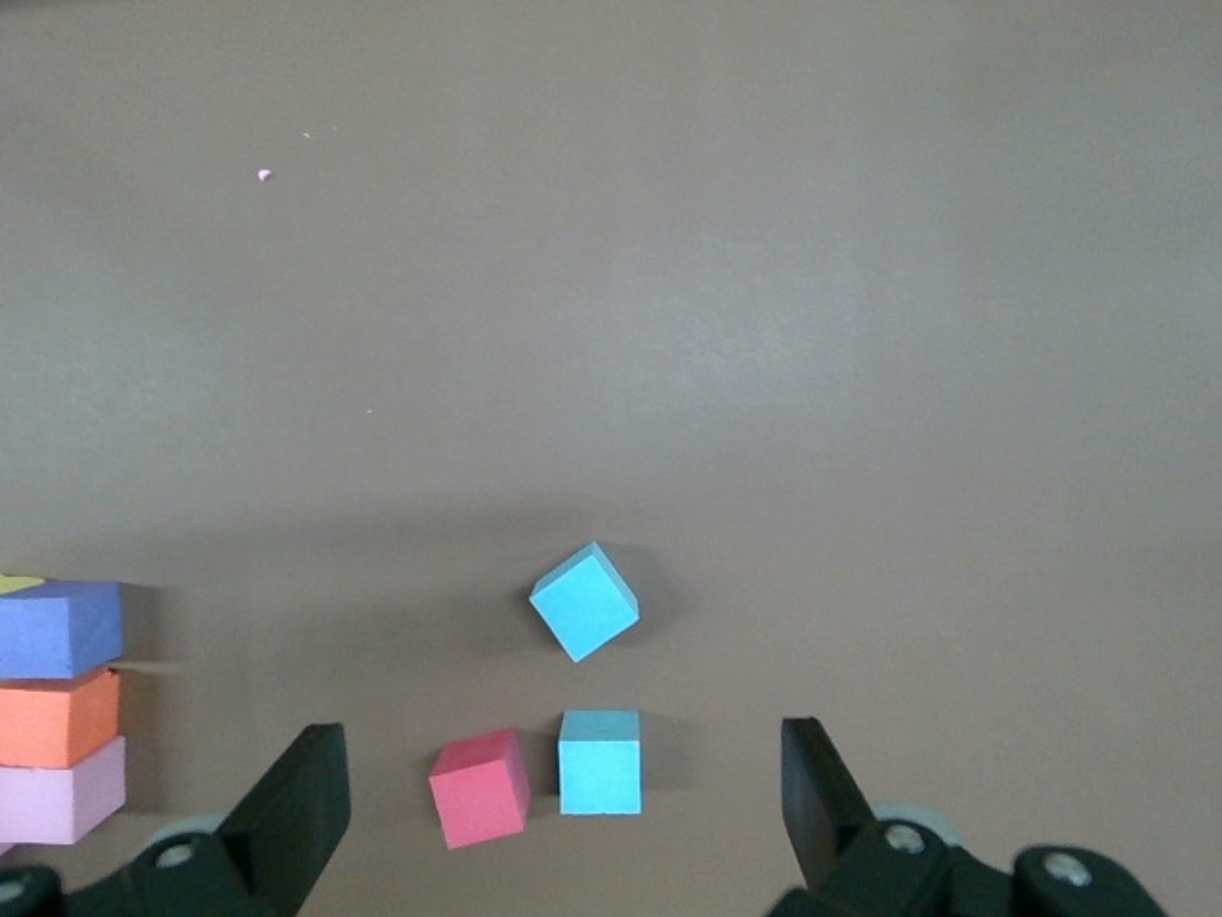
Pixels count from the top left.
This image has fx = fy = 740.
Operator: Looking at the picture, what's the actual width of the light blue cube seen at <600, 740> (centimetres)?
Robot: 6.1 cm.
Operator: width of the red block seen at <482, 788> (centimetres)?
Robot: 7.2 cm.
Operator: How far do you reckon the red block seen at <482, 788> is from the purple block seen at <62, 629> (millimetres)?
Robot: 335 mm.
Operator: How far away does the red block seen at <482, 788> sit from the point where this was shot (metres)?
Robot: 0.560 m.
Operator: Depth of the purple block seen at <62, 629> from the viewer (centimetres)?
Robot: 54.5 cm.
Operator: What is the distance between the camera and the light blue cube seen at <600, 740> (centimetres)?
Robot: 56.6 cm.
